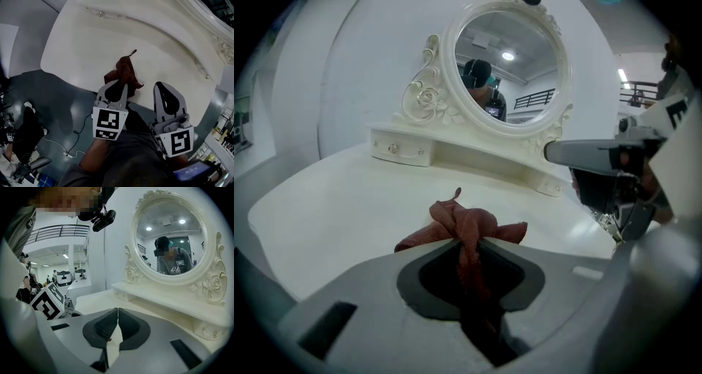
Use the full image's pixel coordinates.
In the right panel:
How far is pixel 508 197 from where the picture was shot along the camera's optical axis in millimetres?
282

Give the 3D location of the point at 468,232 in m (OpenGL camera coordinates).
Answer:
(-0.001, -0.049, -0.108)

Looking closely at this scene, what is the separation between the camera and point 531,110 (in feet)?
13.544

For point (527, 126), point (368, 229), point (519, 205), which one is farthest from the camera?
point (527, 126)

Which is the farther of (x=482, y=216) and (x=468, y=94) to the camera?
(x=468, y=94)

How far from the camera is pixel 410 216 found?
0.480ft

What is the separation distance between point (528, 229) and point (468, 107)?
368 millimetres

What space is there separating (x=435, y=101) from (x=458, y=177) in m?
0.247

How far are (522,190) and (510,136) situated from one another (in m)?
0.199

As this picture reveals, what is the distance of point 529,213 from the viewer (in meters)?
0.245

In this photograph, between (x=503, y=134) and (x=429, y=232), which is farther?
(x=503, y=134)

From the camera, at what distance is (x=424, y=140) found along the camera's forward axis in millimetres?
244

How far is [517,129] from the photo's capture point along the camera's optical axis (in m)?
0.355

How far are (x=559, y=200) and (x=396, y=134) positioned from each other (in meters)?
0.608

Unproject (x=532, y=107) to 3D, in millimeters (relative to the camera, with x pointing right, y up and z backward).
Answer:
(2930, 3531, -4030)

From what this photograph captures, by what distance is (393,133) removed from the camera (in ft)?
0.706

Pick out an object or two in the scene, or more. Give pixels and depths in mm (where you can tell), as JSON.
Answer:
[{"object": "cloth", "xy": [464, 228], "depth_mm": 110}, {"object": "oval mirror", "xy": [506, 68]}]

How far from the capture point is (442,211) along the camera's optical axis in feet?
0.423
